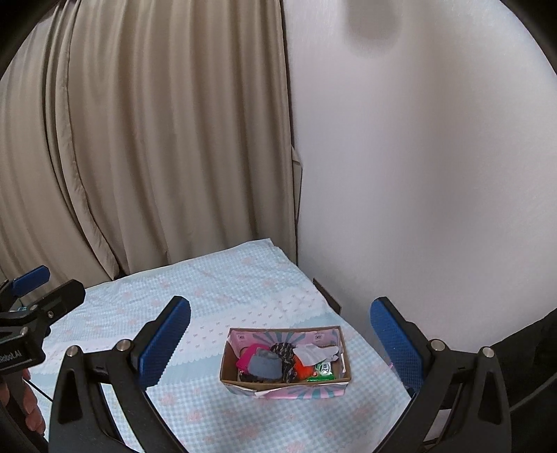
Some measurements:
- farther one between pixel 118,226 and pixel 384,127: Pixel 118,226
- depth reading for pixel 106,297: 0.699 metres
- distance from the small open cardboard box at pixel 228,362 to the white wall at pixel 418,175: 0.692 metres
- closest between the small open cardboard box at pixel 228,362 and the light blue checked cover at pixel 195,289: The small open cardboard box
